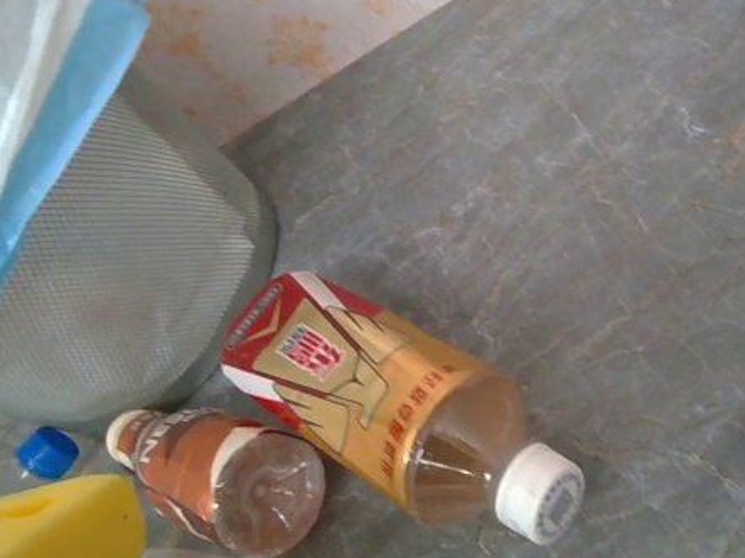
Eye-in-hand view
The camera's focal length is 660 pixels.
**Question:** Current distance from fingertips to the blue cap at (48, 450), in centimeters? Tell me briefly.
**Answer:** Approximately 39.9cm.

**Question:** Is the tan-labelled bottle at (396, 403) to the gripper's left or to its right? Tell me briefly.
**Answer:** Left, that's it.

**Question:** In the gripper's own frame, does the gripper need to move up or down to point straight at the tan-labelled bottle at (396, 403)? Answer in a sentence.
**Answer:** Move the gripper down.

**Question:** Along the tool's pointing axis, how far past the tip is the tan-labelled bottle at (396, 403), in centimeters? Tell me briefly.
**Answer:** 12.6cm or so.

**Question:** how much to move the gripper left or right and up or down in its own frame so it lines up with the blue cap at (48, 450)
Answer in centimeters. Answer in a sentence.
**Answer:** Move the gripper 25.2cm left and 20.3cm down.

